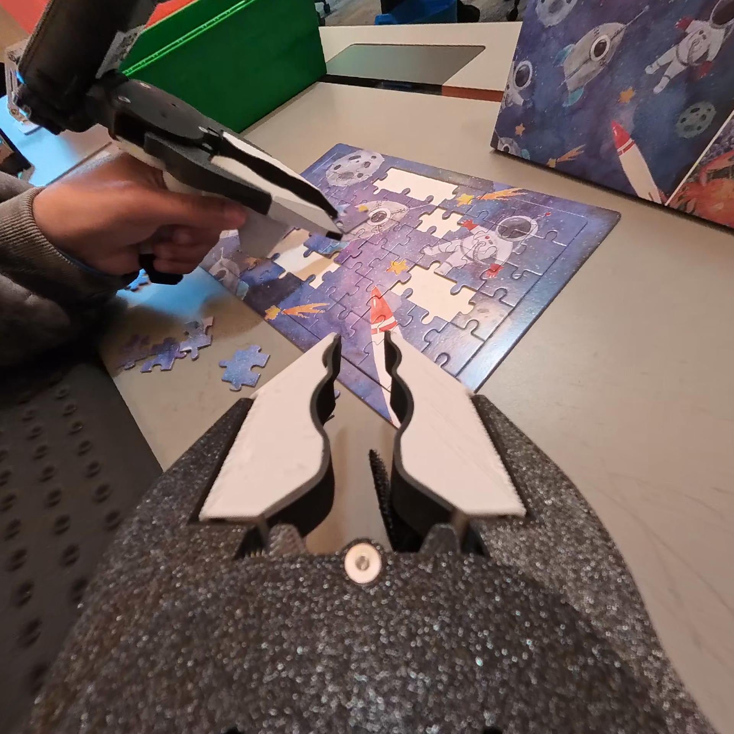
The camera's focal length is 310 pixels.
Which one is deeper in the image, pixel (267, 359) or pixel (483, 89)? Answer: pixel (483, 89)
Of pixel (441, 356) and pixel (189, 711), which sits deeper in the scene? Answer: pixel (441, 356)
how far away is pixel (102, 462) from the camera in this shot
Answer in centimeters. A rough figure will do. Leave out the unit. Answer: 20
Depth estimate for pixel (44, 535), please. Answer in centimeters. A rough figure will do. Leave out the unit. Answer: 17
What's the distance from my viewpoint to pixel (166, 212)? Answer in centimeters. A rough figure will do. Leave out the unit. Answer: 21
